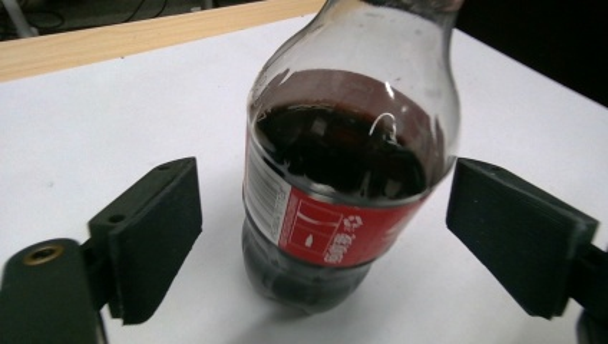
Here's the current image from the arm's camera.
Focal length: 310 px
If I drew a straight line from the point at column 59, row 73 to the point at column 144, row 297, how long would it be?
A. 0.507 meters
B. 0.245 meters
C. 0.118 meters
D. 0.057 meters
B. 0.245 meters
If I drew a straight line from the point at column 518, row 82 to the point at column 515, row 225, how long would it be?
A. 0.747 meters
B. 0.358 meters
B. 0.358 meters
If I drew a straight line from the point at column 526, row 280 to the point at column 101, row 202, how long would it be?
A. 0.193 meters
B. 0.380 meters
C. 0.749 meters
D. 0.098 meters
A. 0.193 meters
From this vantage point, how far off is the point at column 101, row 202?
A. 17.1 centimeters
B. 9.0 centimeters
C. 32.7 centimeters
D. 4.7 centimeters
A. 17.1 centimeters
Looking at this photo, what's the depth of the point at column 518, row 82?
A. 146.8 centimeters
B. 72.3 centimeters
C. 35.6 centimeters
C. 35.6 centimeters
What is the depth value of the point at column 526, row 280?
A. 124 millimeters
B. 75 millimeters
B. 75 millimeters
